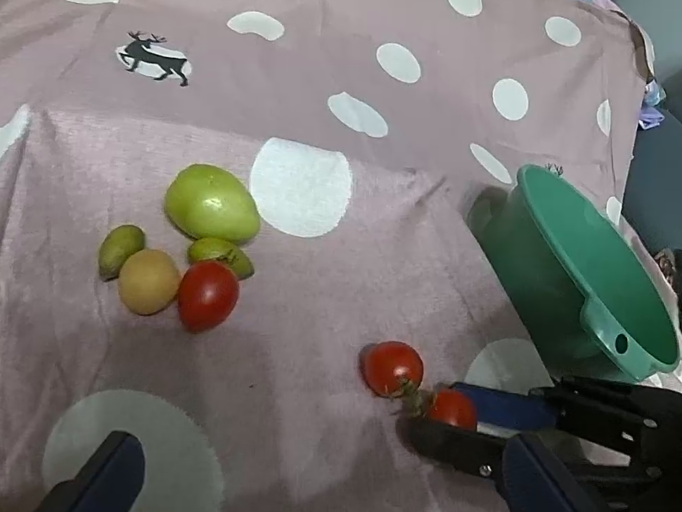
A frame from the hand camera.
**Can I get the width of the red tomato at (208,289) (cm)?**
2.7 centimetres

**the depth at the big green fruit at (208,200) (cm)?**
19.3 centimetres

